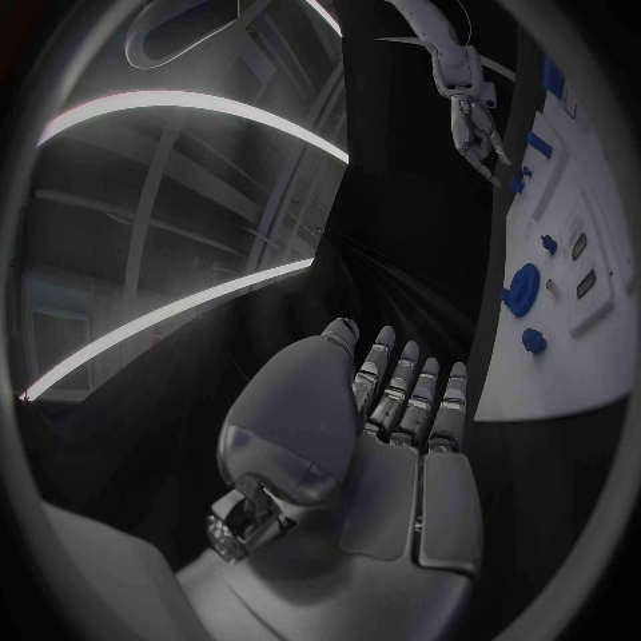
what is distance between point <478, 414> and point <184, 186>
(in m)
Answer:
It comes to 2.473 m.
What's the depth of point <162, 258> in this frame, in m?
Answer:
About 1.578 m.
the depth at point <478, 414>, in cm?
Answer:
The camera is 15.3 cm from point <478, 414>.
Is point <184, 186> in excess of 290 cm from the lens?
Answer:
No.
